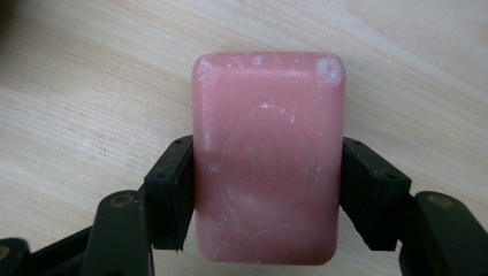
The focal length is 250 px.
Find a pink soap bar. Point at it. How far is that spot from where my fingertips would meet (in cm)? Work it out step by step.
Where the fingertips would meet: pixel (263, 157), depth: about 11.2 cm
Pink soap bar: pixel (268, 94), depth: about 7.8 cm
Forward = object depth - fingertip depth = 7.8 - 11.2 = -3.4 cm
Right of the fingertips: about -0.1 cm
Down from the fingertips: about -2.2 cm
Straight-line distance = sqrt(forward^2 + right^2 + down^2) = sqrt((-3.4)^2 + (-0.1)^2 + (-2.2)^2) = 4.1 cm
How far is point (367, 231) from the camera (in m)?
0.07
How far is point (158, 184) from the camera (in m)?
0.07
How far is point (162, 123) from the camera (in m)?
0.12
